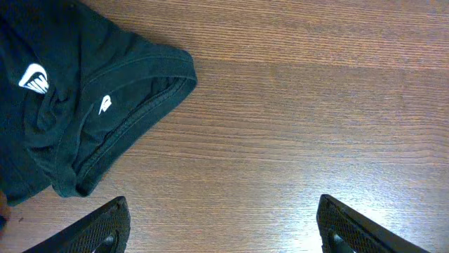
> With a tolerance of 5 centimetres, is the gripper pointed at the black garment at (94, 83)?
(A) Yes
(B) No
(B) No
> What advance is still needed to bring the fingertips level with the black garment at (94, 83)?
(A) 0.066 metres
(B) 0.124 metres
(B) 0.124 metres
